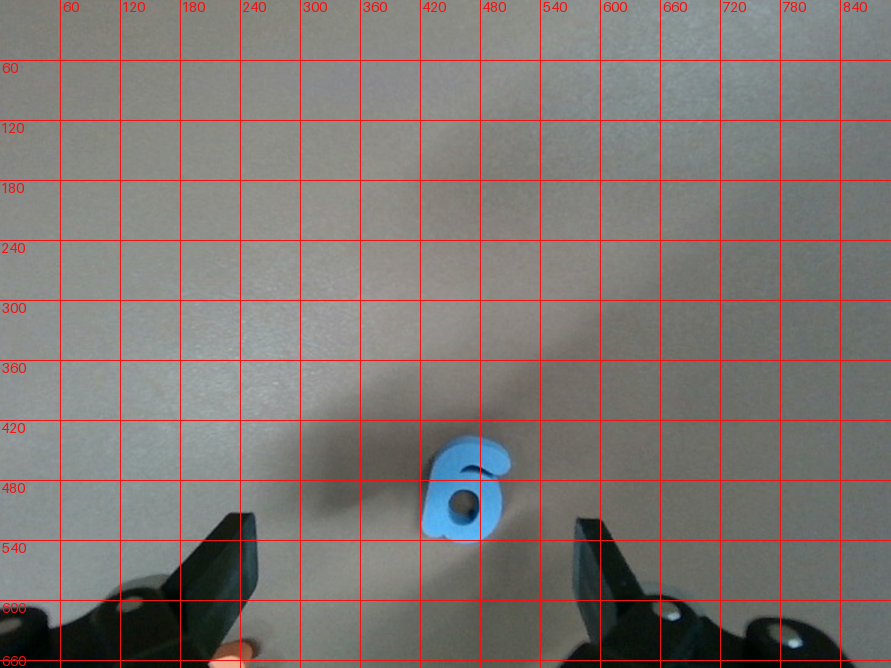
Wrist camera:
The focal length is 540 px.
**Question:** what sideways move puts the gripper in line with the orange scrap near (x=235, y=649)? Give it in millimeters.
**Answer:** left by 62

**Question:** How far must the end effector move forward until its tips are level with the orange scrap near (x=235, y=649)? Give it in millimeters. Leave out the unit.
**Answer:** 12

